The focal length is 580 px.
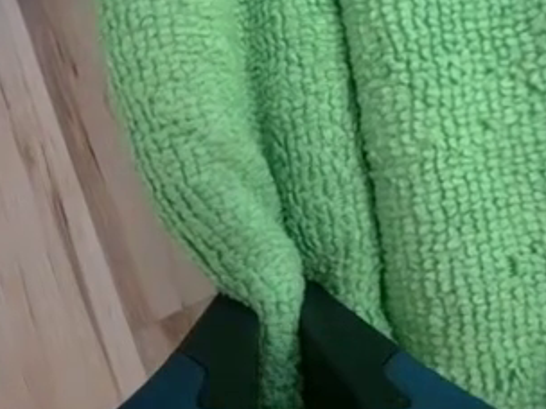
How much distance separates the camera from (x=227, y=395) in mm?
63

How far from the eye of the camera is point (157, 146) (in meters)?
0.099

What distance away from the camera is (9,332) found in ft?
0.507

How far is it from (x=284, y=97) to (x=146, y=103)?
26 mm

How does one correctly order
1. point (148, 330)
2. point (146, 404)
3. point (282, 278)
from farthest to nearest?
point (148, 330) > point (282, 278) > point (146, 404)

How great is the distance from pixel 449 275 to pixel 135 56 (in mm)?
66

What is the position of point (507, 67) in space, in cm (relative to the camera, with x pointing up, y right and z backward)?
(2.3, 3.9, -10.2)

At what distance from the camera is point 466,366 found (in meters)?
0.099

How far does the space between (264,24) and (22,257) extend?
0.091 meters

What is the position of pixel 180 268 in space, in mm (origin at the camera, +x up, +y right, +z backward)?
(-14, -20, -125)

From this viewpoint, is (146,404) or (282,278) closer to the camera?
(146,404)

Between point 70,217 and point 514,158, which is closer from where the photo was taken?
point 514,158

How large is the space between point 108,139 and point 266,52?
0.151 feet

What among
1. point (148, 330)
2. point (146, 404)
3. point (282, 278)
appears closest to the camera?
point (146, 404)

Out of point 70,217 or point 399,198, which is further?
point 70,217

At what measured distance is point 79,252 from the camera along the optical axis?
0.140 metres

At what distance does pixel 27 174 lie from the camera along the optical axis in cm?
14.8

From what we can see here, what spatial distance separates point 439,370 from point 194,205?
4.9 cm

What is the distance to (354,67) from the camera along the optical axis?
108 mm

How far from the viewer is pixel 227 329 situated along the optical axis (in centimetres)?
8.2

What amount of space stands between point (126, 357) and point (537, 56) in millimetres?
104

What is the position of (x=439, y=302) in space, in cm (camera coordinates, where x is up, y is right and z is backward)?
(-1.6, 2.8, -10.1)

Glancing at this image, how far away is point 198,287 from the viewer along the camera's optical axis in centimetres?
12.3
